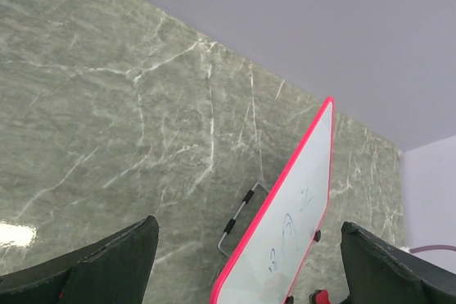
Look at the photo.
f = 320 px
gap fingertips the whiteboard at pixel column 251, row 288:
254 millimetres
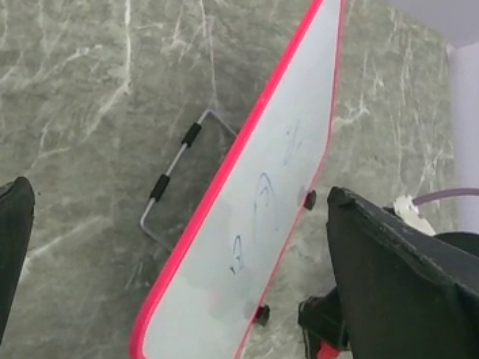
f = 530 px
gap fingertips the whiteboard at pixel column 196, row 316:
234 millimetres
